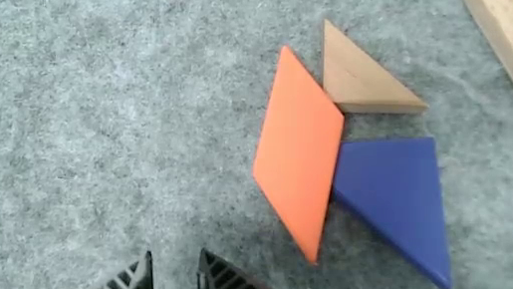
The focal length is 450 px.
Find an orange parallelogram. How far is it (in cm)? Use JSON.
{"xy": [298, 150], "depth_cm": 14.9}
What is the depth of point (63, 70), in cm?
18.2
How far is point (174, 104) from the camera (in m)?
0.168
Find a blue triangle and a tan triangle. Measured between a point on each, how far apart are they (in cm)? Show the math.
Blue triangle: at (396, 201), depth: about 13.9 cm
Tan triangle: at (367, 81), depth: about 14.8 cm
Gap in the image plane: about 3.9 cm
Depth gap = 14.8 - 13.9 = 0.9 cm
Total distance = sqrt(gap in the image plane^2 + depth gap^2) = sqrt(3.9^2 + 0.9^2) = 4.0 cm
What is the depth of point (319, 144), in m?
0.147
